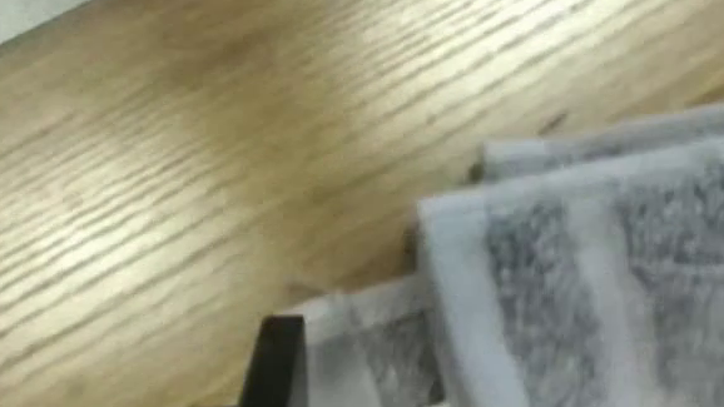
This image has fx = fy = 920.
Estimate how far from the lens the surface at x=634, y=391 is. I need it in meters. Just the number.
0.174
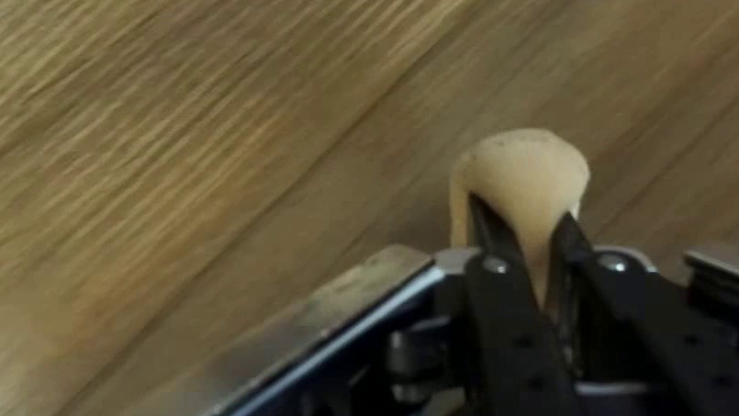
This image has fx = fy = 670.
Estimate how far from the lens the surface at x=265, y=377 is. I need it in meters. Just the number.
0.098
